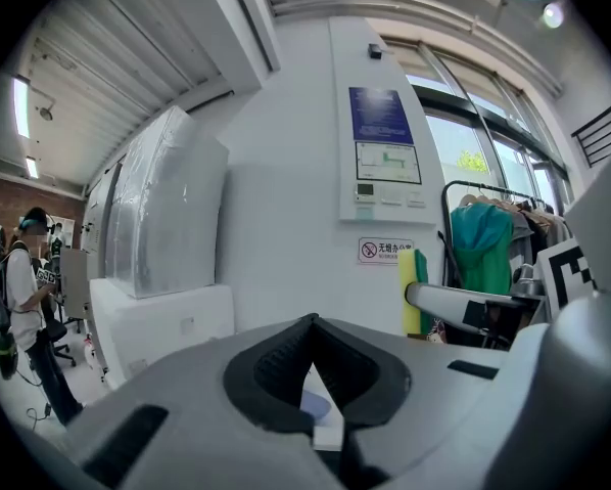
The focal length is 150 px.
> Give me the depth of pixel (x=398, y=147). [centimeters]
59.2
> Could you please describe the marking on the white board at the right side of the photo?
It has a black and white pattern of square blocks, like a fiducial marker.
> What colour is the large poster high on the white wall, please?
Dark blue or purple
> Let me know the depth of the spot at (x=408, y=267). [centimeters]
14.3
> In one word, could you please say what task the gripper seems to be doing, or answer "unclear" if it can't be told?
Unclear
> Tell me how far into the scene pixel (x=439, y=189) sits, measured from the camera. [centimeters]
54.8
